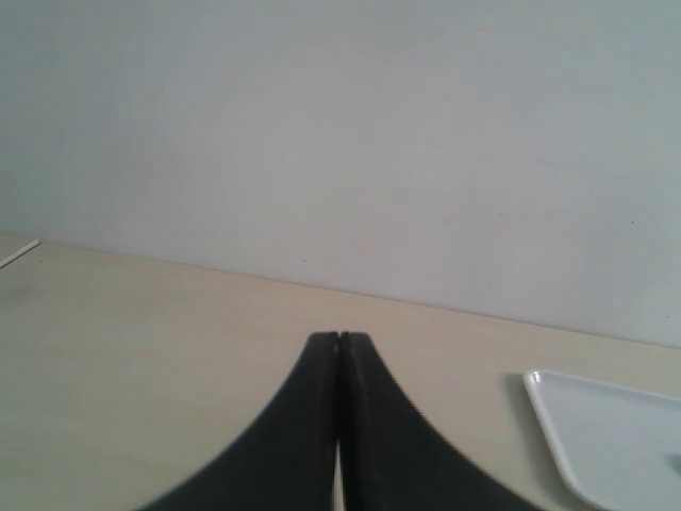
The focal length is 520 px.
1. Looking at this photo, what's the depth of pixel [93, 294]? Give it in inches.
The camera is 23.6 inches from pixel [93, 294].
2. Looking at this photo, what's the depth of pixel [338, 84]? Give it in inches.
The camera is 23.8 inches from pixel [338, 84].
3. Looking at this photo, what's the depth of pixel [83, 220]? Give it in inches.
The camera is 27.3 inches from pixel [83, 220].
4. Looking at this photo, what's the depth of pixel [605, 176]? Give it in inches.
The camera is 24.7 inches from pixel [605, 176].
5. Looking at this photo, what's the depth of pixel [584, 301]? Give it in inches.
The camera is 27.4 inches from pixel [584, 301].
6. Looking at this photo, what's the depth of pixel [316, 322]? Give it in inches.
The camera is 24.3 inches from pixel [316, 322].
